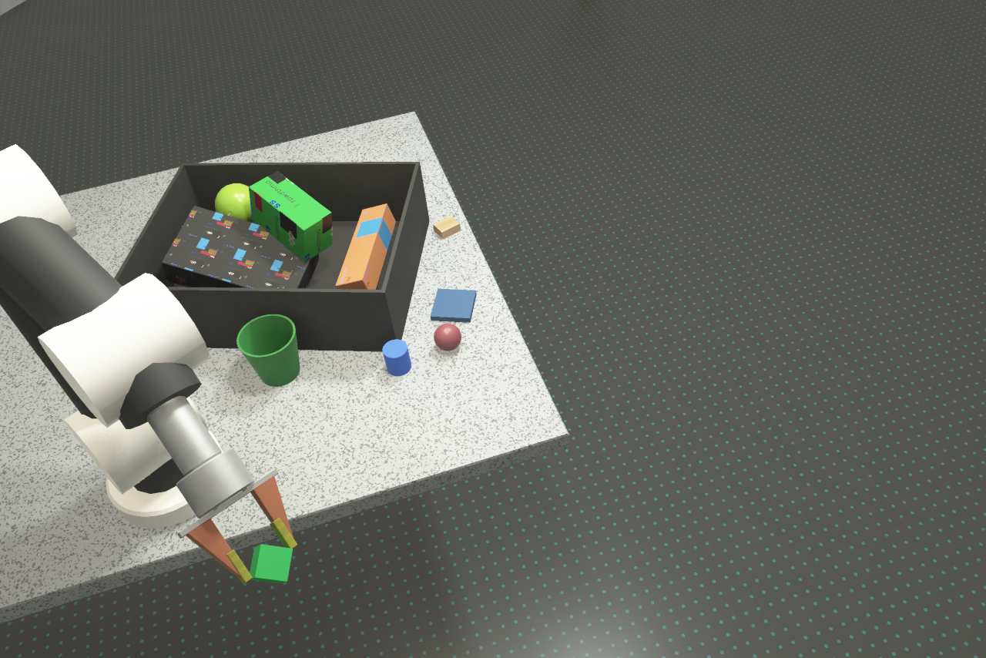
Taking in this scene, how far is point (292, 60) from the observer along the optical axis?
3.368m

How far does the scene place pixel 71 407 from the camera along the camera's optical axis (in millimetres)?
1207

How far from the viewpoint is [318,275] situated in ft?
4.449

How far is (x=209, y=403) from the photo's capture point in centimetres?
119.1

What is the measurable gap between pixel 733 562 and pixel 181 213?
126.3cm

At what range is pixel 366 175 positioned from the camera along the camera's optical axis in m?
1.372

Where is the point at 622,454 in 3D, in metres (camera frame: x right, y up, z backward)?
(0.297, -0.290, -1.952)

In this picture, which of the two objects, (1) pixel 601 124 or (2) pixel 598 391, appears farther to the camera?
(1) pixel 601 124

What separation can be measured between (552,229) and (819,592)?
1265 mm

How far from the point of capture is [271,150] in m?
1.620

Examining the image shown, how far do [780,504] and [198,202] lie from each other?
52.37 inches

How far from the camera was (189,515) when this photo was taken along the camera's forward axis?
1.054 metres

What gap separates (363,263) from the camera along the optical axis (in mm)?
1243

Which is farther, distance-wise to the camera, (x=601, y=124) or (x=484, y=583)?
(x=601, y=124)

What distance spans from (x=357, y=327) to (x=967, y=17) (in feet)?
9.984

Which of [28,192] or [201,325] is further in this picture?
[201,325]

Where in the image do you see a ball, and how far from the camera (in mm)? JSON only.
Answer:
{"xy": [447, 337], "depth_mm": 1197}

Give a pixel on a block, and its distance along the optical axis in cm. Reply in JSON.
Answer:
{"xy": [447, 227], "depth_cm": 139.6}

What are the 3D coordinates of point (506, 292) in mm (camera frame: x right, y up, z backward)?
(37, 102, -2355)
